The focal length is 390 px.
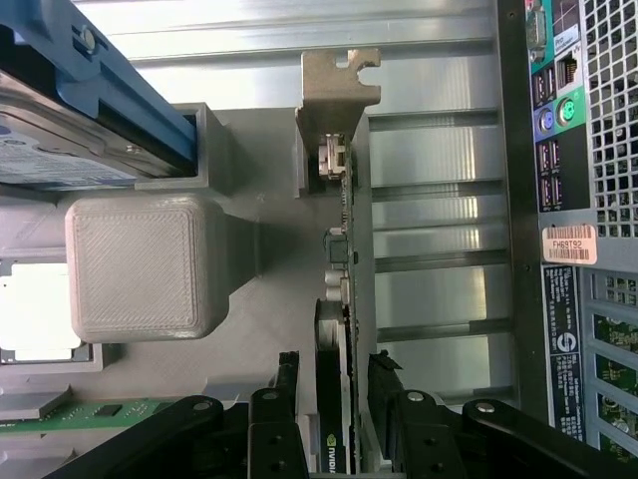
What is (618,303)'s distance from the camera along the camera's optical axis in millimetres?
180

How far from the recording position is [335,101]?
94 mm

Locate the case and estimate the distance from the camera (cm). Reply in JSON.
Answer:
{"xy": [563, 201], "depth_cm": 18.2}

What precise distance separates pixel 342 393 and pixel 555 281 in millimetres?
137

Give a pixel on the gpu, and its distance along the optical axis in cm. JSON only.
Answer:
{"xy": [346, 250], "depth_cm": 13.9}

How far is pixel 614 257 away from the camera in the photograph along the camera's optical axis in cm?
15.5

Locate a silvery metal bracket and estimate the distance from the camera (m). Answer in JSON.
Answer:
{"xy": [337, 94], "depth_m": 0.093}

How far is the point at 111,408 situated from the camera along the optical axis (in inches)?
7.82

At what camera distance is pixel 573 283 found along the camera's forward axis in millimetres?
203

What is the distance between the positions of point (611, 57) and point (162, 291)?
180 millimetres

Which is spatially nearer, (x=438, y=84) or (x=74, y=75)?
(x=74, y=75)

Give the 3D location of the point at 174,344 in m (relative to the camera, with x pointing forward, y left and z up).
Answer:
(0.210, 0.077, -0.054)

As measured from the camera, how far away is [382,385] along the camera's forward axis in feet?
0.393

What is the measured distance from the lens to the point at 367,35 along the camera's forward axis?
21.5 centimetres

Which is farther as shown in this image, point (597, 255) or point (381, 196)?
point (381, 196)

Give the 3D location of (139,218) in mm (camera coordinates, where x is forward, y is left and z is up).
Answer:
(73, 33, 5)

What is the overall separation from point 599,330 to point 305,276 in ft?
0.492

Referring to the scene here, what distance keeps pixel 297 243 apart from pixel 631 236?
0.144 meters

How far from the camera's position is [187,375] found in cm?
21.0

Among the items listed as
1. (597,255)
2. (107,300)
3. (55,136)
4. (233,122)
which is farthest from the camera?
(233,122)
